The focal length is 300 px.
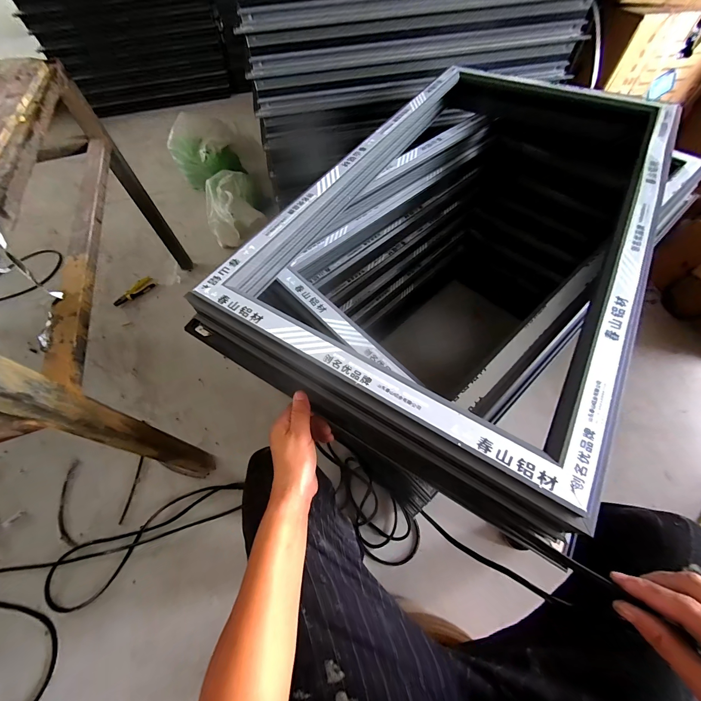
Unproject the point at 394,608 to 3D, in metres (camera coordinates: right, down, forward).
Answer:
(0.060, 0.356, 0.413)

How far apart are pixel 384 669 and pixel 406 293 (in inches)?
37.59

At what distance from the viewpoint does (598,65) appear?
0.831 metres

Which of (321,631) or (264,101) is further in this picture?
(264,101)

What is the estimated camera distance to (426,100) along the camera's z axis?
2.123 feet

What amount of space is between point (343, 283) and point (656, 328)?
1455 mm

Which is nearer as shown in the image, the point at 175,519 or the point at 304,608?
the point at 304,608

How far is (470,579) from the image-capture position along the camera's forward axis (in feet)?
2.479

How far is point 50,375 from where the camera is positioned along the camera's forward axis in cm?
50.3

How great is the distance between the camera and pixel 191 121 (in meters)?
1.535

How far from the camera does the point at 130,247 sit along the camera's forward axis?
5.299 ft

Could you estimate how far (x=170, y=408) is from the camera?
41.26 inches

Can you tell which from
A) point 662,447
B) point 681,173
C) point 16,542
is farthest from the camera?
point 662,447

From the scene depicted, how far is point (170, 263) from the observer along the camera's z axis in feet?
4.602

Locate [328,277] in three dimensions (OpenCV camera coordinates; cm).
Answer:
(-5.4, -18.0, 73.3)

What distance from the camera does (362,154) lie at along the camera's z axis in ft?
1.784

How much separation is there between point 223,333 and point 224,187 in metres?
1.244

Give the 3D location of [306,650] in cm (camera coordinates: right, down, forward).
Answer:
(-5.4, 36.7, 36.6)

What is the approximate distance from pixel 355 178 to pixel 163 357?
0.914 m

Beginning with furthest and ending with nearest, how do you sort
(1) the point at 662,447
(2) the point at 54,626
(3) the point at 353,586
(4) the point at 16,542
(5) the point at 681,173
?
(1) the point at 662,447
(4) the point at 16,542
(2) the point at 54,626
(5) the point at 681,173
(3) the point at 353,586

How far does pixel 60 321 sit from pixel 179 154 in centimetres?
130.9

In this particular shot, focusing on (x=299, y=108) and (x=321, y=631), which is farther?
(x=299, y=108)

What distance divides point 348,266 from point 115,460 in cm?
98.3
